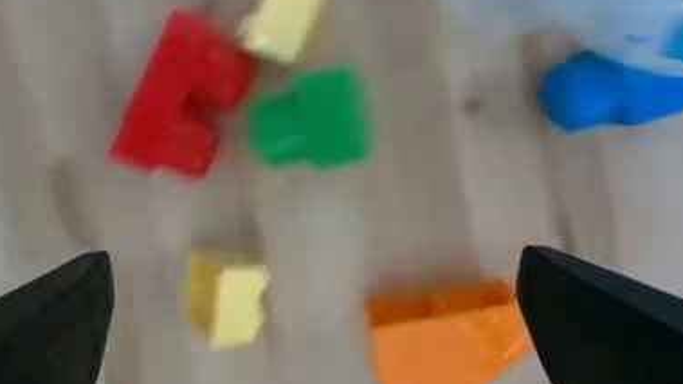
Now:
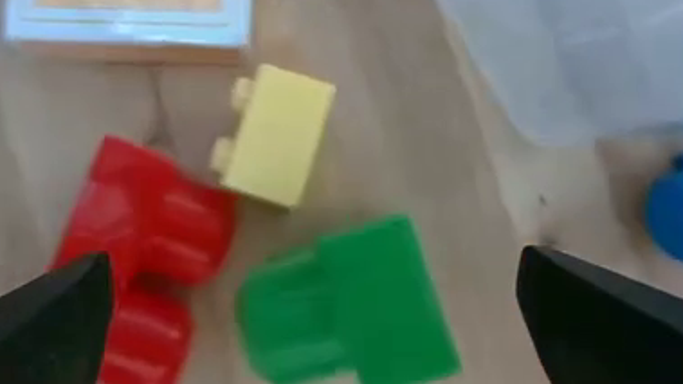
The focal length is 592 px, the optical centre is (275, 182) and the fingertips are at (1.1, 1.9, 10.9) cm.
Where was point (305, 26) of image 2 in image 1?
out of view
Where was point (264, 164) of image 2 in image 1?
[273, 37]
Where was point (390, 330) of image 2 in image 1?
[328, 127]
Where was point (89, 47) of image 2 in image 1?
out of view
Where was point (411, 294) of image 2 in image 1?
[344, 110]
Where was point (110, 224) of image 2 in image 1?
[174, 67]
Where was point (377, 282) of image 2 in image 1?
[326, 102]
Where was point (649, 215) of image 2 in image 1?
[543, 93]
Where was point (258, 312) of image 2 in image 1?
[259, 124]
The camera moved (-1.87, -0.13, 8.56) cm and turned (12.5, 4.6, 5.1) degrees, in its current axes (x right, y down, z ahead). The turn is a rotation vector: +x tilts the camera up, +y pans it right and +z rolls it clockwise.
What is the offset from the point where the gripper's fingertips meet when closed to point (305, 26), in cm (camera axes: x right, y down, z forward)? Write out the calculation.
In image 1: out of view, so can't triangulate
Depth by eye ≈ 17.7 cm
Right of the camera = (x - centre x) · depth / focal length = (305 - 275) · 17.7 / 592 = 0.9 cm
Down from the camera = (y - centre y) · depth / focal length = (26 - 182) · 17.7 / 592 = -4.7 cm
Offset = (right, down, depth) - fingertips = (0.9, -4.7, 17.7) - (1.1, 1.9, 10.9) = (-0.2, -6.6, 6.8) cm
Would closing now pinch that exact spot? no
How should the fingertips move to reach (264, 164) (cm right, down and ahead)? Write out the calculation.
In image 1: (273, 37)
Lens distortion: small
Without the rotation = (273, 37) rotated by (-12.5, -4.6, -5.1) degrees = (219, 171)
Disparity in x = 219 - 264 = -45 px
Pixels from centre = 219 - 275 = -56 px
Depth = (focal length · move right - pixels from centre · move ahead) / disparity = (592 · (-1.87) - (-56) · 8.56) / (-45) = (-1107.04 - (-479.36)) / (-45) = -627.68 / (-45) = 13.9 cm
Right of the camera = (x - centre x) · depth / focal length = (264 - 275) · 13.9 / 592 = -0.3 cm
Down from the camera = (y - centre y) · depth / focal length = (164 - 182) · 13.9 / 592 = -0.4 cm
Offset = (right, down, depth) - fingertips = (-0.3, -0.4, 13.9) - (1.1, 1.9, 10.9) = (-1.4, -2.3, 3.0) cm
Would closing now pinch that exact spot? no
